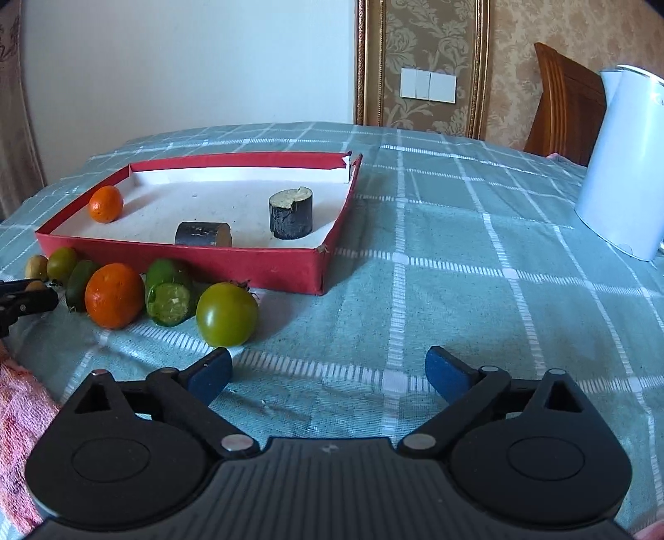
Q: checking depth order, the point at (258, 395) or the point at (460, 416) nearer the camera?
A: The point at (460, 416)
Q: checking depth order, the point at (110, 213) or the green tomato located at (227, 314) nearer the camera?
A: The green tomato located at (227, 314)
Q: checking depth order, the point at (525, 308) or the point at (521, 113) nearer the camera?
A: The point at (525, 308)
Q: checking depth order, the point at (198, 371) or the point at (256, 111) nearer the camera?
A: The point at (198, 371)
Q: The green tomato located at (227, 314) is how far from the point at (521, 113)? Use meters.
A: 1.152 metres
